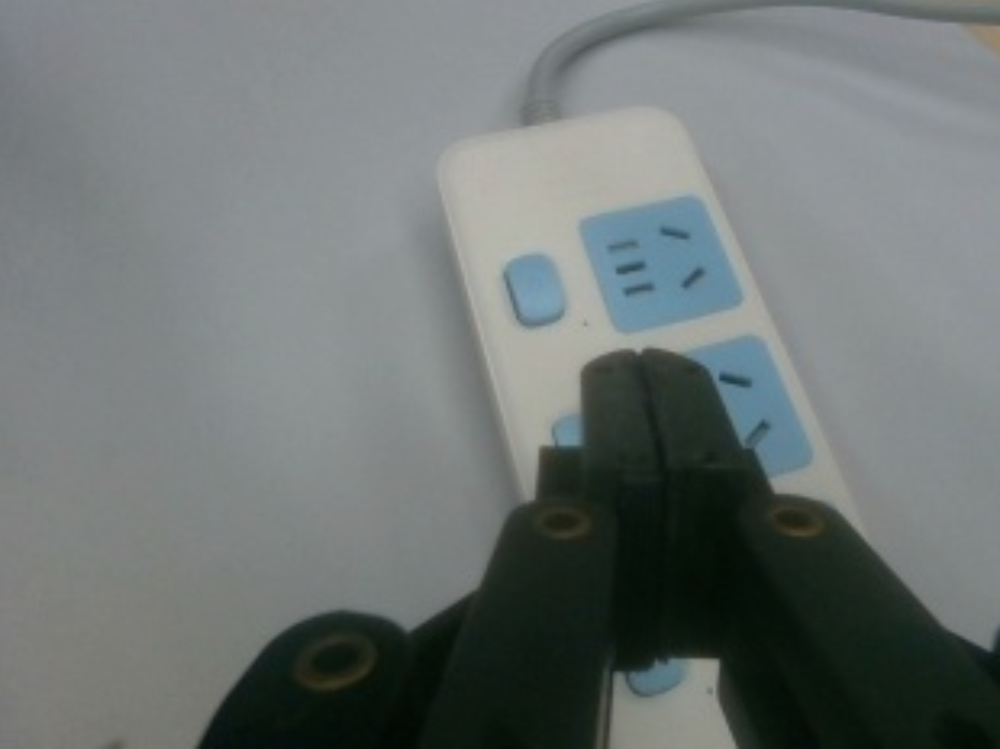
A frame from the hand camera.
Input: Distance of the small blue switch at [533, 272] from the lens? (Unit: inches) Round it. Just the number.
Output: 7
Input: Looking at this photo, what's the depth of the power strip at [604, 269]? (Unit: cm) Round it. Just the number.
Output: 17
